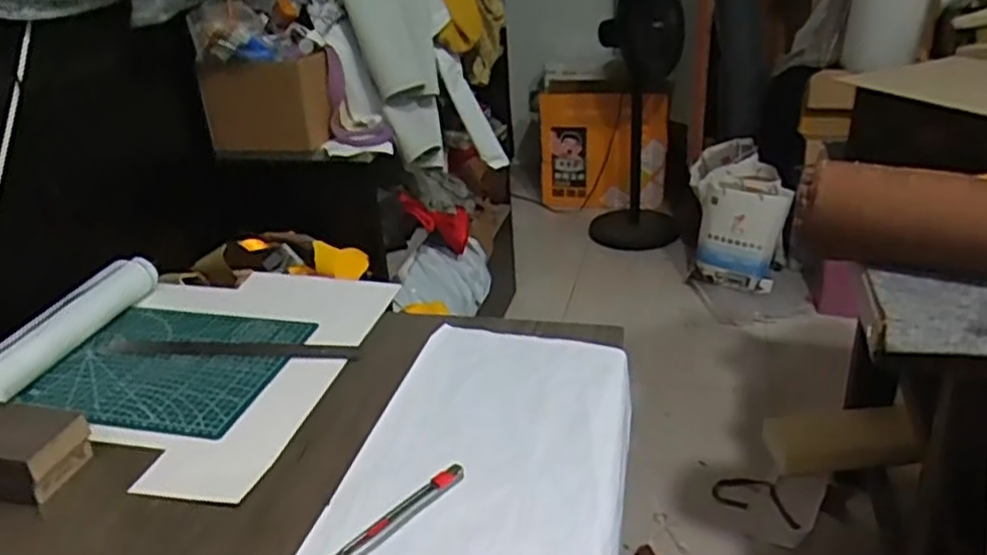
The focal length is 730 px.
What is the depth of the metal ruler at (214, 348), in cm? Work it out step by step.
Edge pixels: (105, 347), (358, 353)
Real span: about 29.5 cm
Span in the image = sqrt((358 - 105)^2 + (353 - 347)^2) = 253 px
Distance from the camera = focal length * real span / span in the image = 730 * 29.5 / 253 = 85.1 cm
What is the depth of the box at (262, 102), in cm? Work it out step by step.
Edge pixels: (201, 100), (328, 100)
Real span: about 22.7 cm
Span in the image = 328 - 201 = 127 px
Distance from the camera = focal length * real span / span in the image = 730 * 22.7 / 127 = 130.5 cm
